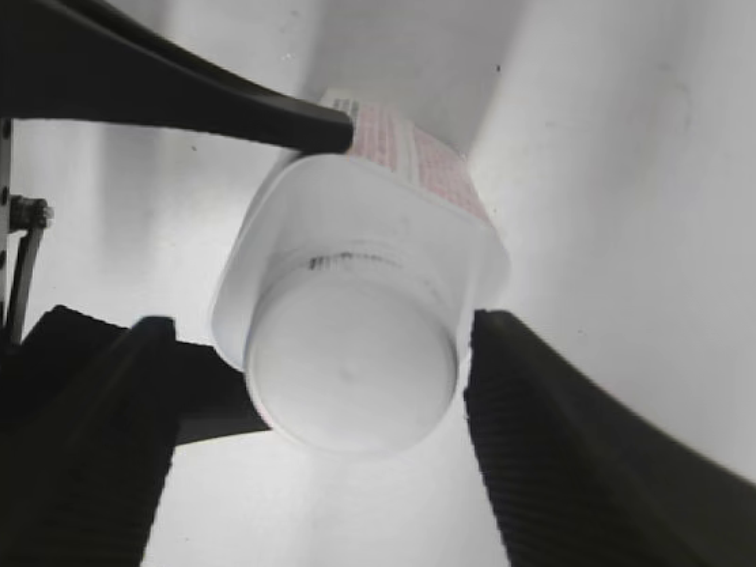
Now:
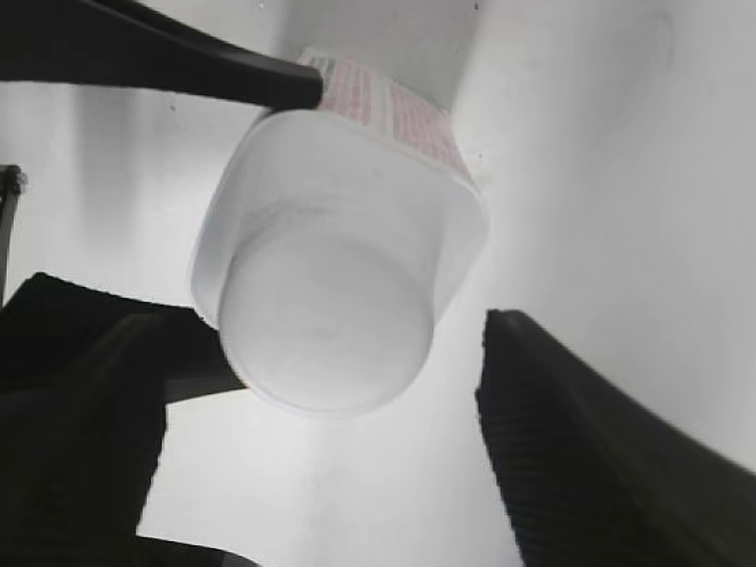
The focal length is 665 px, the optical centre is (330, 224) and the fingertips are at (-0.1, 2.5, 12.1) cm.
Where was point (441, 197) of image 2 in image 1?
[466, 246]
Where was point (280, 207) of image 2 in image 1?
[308, 249]
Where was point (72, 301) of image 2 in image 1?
[90, 333]
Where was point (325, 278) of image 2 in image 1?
[351, 323]
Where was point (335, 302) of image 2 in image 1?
[360, 347]
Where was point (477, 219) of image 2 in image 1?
[502, 267]
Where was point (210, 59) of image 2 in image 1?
[242, 101]
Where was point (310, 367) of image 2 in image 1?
[332, 409]
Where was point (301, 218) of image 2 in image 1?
[328, 261]
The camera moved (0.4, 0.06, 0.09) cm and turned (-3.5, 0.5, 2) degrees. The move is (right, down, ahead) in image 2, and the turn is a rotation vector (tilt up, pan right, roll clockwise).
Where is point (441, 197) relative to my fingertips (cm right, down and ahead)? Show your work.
Same point in image 1: (466, 246)
Lens distortion: small
Without the rotation = (466, 246) rotated by (3.5, -0.5, -2) degrees = (460, 201)
Shift in x = 460 - 441 = 19 px
Pixels from centre = 460 - 330 = 130 px
Depth = (focal length * move right - pixels from centre * move ahead) / shift = (665 * 0.4 - 130 * 0.09) / 19 = (266 - 11.7) / 19 = 254.3 / 19 = 13.4 cm
Right of the camera = (x - centre x) * depth / focal length = (441 - 330) * 13.4 / 665 = 2.2 cm
Down from the camera = (y - centre y) * depth / focal length = (197 - 224) * 13.4 / 665 = -0.5 cm
From the fingertips = (right, down, depth) - fingertips = (2.2, -0.5, 13.4) - (-0.1, 2.5, 12.1) = (2.3, -3.0, 1.3) cm
Between the fingers? no
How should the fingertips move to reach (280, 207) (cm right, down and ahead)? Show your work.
Same point in image 1: (308, 249)
Lens distortion: small
Without the rotation = (308, 249) rotated by (3.5, -0.5, -2) degrees = (302, 209)
Shift in x = 302 - 280 = 22 px
Pixels from centre = 302 - 330 = -28 px
Depth = (focal length * move right - pixels from centre * move ahead) / shift = (665 * 0.4 - (-28) * 0.09) / 22 = (266 - (-2.52)) / 22 = 268.52 / 22 = 12.2 cm
Right of the camera = (x - centre x) * depth / focal length = (280 - 330) * 12.2 / 665 = -0.9 cm
Down from the camera = (y - centre y) * depth / focal length = (207 - 224) * 12.2 / 665 = -0.3 cm
From the fingertips = (right, down, depth) - fingertips = (-0.9, -0.3, 12.2) - (-0.1, 2.5, 12.1) = (-0.8, -2.8, 0.1) cm
Between the fingers? no
